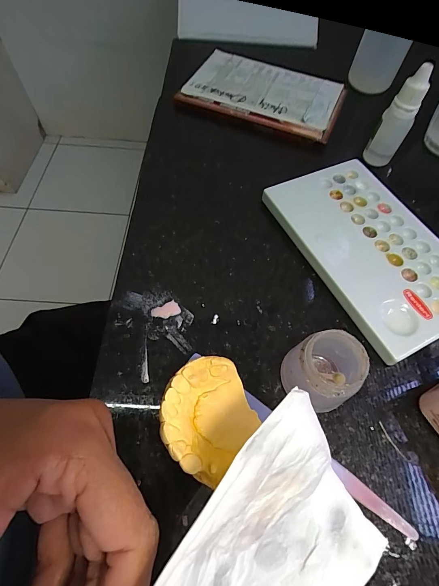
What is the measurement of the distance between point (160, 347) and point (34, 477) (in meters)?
0.099

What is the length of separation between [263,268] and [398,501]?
5.94 inches

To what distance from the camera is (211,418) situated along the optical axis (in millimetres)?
155

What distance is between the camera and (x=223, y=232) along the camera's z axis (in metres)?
0.234

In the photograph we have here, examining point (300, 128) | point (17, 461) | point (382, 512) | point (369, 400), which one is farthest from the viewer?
point (300, 128)

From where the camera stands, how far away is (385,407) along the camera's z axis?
0.588 feet

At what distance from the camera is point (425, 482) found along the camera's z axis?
0.162m

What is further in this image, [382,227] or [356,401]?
[382,227]

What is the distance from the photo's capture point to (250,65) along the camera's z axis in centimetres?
32.3

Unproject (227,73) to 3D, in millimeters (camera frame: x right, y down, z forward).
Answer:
(8, -225, 316)

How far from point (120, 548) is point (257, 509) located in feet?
0.178

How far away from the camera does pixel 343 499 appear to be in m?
0.150

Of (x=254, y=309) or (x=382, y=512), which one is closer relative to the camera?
(x=382, y=512)

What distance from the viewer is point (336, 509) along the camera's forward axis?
5.80 inches

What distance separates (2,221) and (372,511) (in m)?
1.617

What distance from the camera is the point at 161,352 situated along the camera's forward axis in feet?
0.620

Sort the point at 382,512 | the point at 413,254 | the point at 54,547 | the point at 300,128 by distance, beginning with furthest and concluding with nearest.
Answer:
the point at 300,128, the point at 413,254, the point at 382,512, the point at 54,547

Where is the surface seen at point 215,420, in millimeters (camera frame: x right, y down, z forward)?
(-2, 64, 156)

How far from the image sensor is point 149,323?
0.649 feet

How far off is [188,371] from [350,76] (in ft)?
1.187

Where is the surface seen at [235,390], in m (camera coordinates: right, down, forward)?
(0.009, 0.052, 0.166)

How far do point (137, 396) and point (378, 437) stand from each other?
13.7 centimetres
